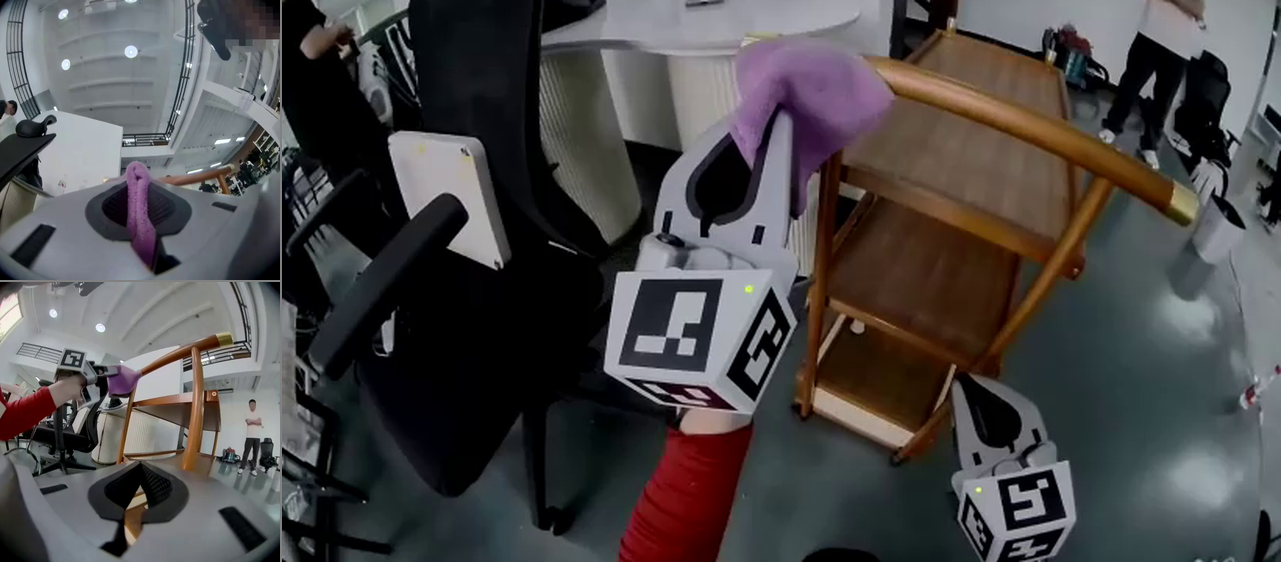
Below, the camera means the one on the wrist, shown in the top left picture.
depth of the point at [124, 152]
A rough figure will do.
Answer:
9 feet
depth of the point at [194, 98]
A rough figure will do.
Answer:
5 feet
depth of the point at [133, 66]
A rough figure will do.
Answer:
11 feet
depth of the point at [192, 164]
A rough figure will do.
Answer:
14 feet
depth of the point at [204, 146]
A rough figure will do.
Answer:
11 feet
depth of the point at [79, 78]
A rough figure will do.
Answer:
11 feet
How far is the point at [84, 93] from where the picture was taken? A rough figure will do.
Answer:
13 feet
